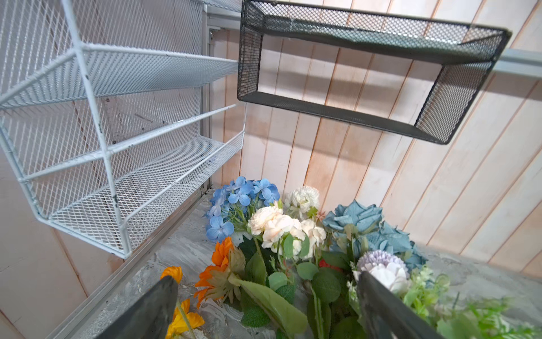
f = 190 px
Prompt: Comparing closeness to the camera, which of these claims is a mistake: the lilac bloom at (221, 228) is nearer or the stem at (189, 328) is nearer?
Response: the lilac bloom is nearer

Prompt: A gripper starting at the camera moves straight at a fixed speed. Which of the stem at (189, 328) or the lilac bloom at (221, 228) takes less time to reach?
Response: the stem

